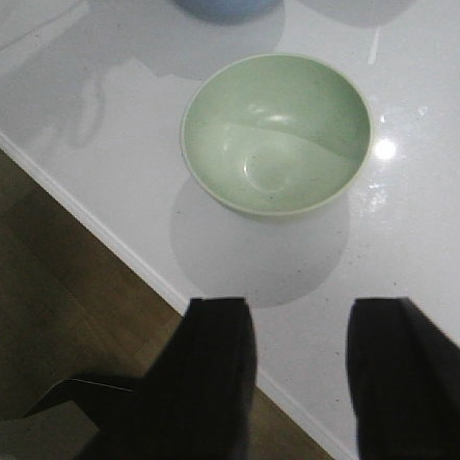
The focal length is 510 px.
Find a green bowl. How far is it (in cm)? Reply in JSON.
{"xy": [276, 127], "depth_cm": 42.1}
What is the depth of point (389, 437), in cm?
7.3
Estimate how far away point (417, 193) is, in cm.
40.0
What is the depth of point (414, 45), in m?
0.47
